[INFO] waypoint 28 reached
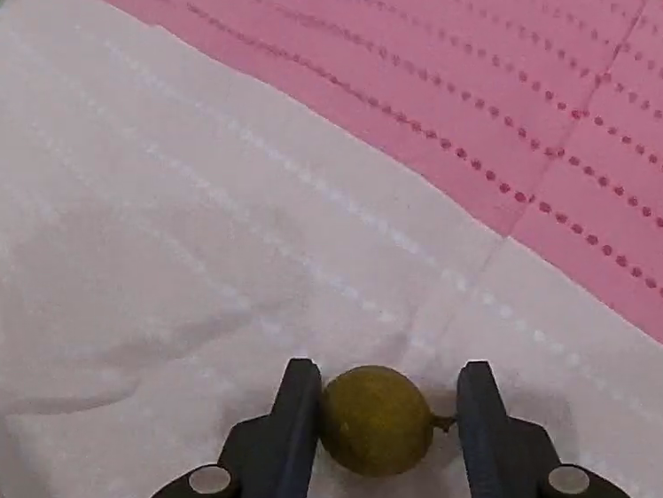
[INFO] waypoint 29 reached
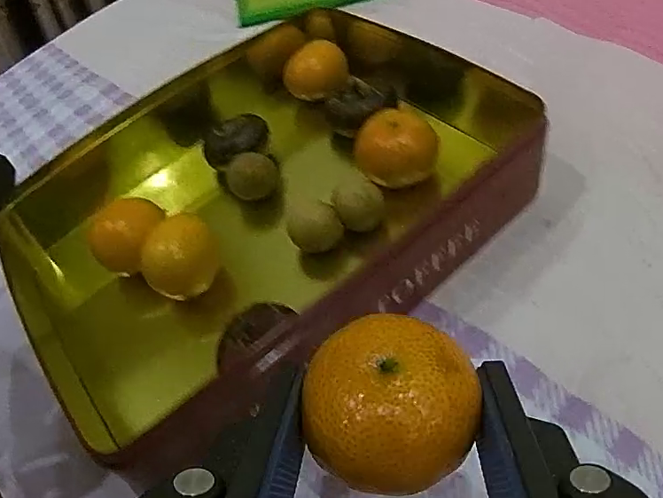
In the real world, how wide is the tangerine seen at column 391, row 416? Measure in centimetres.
about 3.6 cm

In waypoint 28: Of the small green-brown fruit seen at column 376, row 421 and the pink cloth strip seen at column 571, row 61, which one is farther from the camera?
the pink cloth strip

